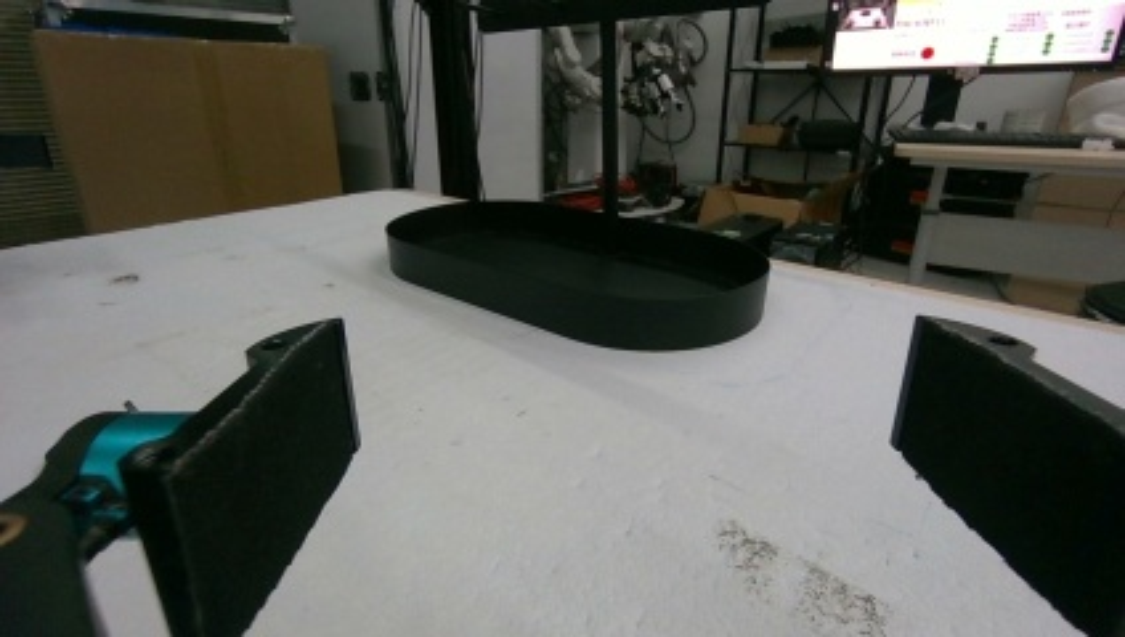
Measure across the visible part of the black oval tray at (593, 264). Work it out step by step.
Real size ≈ 25.4 cm
Edges: (388, 242), (762, 307)
Size in the image = sqrt((762 - 388)^2 + (307 - 242)^2) = 380 px
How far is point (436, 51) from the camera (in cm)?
143.1
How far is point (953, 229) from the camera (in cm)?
165.6
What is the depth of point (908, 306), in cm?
36.2
